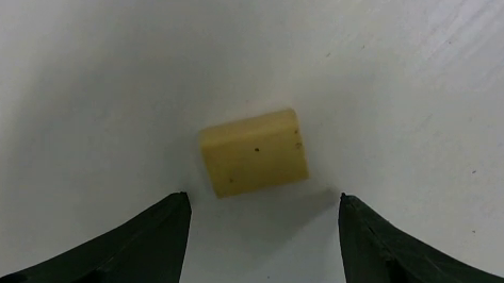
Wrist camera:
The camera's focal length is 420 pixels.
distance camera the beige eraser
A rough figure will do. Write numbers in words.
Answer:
five inches
